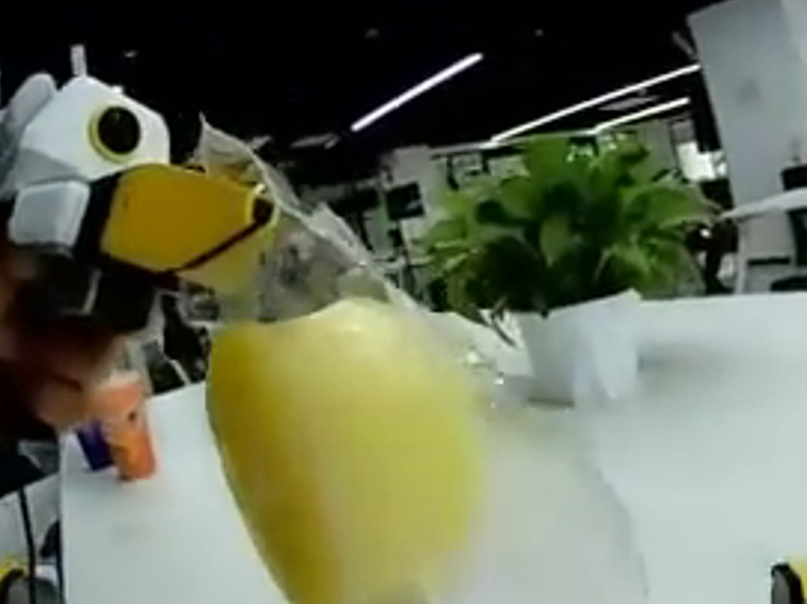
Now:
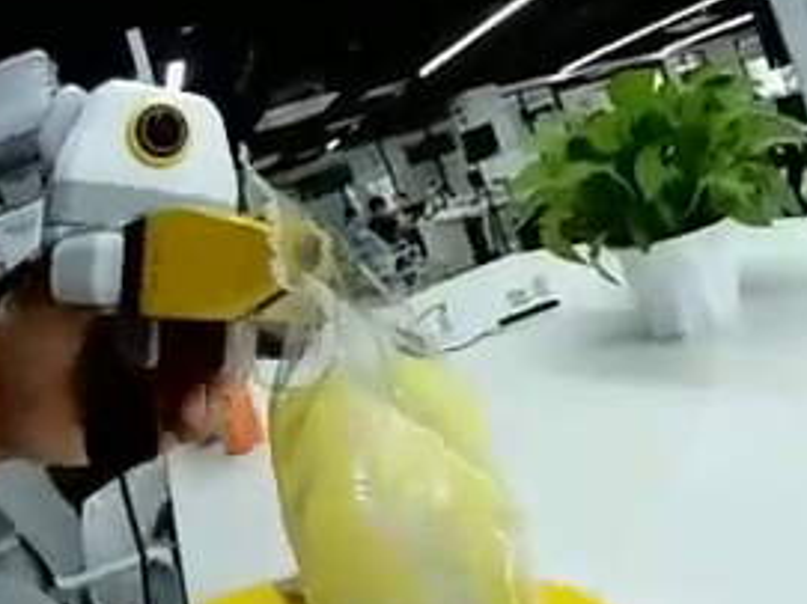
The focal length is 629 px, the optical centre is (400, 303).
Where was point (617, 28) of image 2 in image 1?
[553, 101]
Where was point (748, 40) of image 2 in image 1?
[682, 123]
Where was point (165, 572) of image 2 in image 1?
[48, 589]
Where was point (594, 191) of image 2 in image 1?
[499, 254]
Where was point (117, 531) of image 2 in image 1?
[6, 544]
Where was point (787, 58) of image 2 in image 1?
[718, 143]
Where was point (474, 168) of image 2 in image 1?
[395, 226]
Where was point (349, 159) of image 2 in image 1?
hidden
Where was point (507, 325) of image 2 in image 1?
hidden
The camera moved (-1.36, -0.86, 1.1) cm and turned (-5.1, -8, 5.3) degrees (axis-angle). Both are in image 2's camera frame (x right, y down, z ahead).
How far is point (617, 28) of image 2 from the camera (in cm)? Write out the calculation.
Match in image 1: (553, 101)
Lens distortion: too large to triangulate
Depth by eye ≈ 526.1 cm
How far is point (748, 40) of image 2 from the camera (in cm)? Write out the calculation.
Match in image 1: (682, 123)
Lens distortion: too large to triangulate
Depth by eye ≈ 478.1 cm
